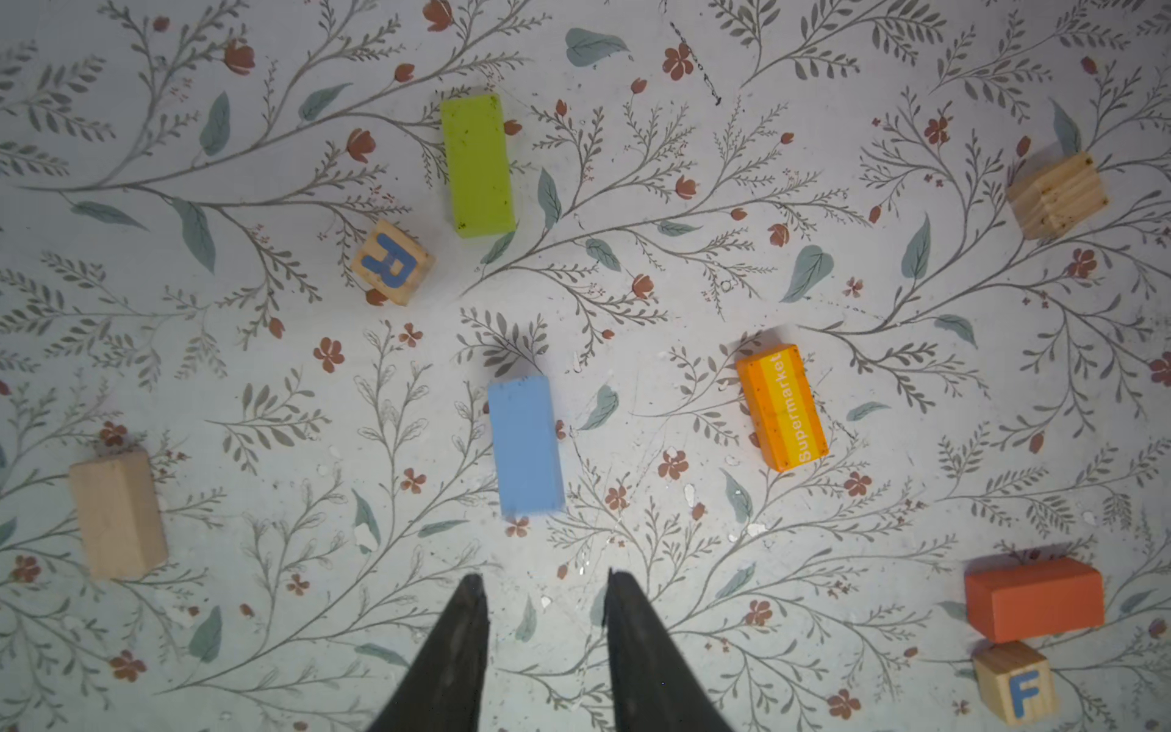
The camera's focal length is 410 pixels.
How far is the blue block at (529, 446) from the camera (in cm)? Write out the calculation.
Actual size ~ 3.1 cm
Edges: (493, 452), (557, 443)
Size in pixels = sqrt((557 - 493)**2 + (452 - 443)**2) = 65 px
Depth = focal length * actual size / size in pixels = 410 * 3.1 / 65 = 19.6 cm
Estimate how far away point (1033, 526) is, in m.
0.23
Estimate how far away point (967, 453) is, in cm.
23.0
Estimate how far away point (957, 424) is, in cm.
22.9
